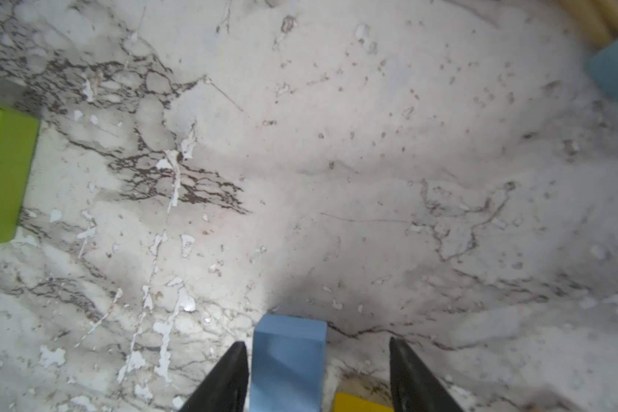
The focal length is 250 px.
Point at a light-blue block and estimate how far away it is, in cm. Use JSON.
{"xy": [289, 340], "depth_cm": 9.4}
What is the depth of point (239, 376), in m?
0.09
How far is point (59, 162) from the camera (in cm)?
11.8
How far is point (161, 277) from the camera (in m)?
0.12
